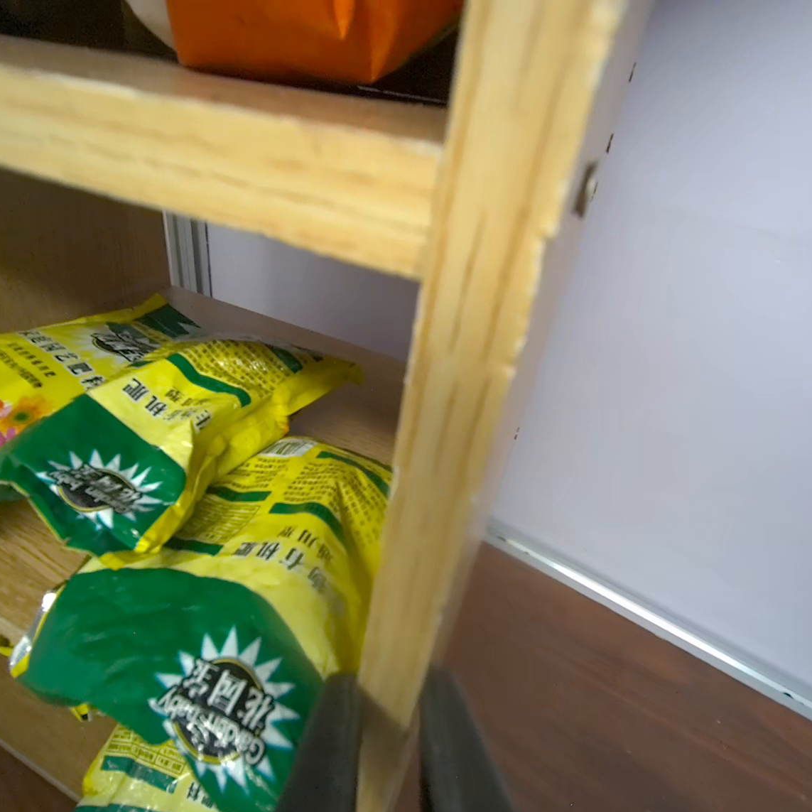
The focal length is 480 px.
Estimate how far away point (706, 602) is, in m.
0.406
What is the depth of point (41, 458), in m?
0.161
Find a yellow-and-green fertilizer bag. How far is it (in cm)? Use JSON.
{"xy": [203, 641], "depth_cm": 12.9}
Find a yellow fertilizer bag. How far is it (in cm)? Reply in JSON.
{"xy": [114, 469], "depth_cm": 16.3}
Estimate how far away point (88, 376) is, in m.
0.238
